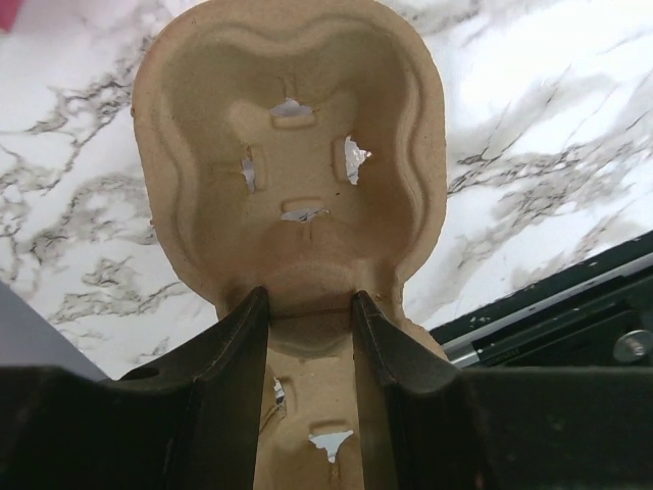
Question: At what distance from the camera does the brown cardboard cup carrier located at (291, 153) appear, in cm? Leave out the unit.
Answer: 18

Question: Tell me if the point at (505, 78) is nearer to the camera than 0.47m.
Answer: yes

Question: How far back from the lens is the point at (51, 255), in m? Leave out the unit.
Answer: 0.24

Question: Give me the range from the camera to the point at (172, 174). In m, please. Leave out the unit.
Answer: 0.14

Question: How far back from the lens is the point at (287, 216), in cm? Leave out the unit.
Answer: 18

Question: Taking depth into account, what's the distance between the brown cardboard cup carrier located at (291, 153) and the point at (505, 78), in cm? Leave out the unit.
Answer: 12

